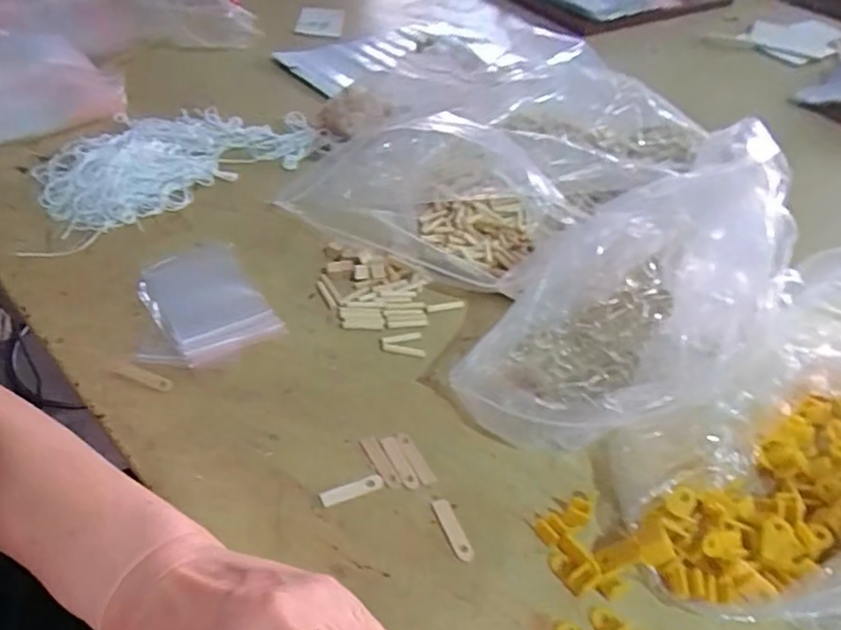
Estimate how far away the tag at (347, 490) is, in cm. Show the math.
Edge pixels: (320, 502), (383, 479)
True span: about 3.9 cm
Span in the image = sqrt((383 - 320)^2 + (502 - 479)^2) = 67 px
Focal length: about 630 px
Depth = focal length * true span / span in the image = 630 * 3.9 / 67 = 36.7 cm
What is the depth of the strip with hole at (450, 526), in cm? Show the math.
Edge pixels: (437, 499), (469, 562)
True span: about 4.1 cm
Span in the image = sqrt((469 - 437)^2 + (562 - 499)^2) = 71 px
Depth = focal length * true span / span in the image = 630 * 4.1 / 71 = 36.4 cm
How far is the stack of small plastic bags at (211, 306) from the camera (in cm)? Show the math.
Edge pixels: (142, 305), (270, 306)
True span: about 9.4 cm
Span in the image = sqrt((270 - 142)^2 + (306 - 305)^2) = 128 px
Depth = focal length * true span / span in the image = 630 * 9.4 / 128 = 46.3 cm
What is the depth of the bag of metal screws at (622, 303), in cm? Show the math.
Edge pixels: (456, 399), (788, 178)
True span: about 25.8 cm
Span in the image = sqrt((788 - 456)^2 + (399 - 178)^2) = 399 px
Depth = focal length * true span / span in the image = 630 * 25.8 / 399 = 40.7 cm
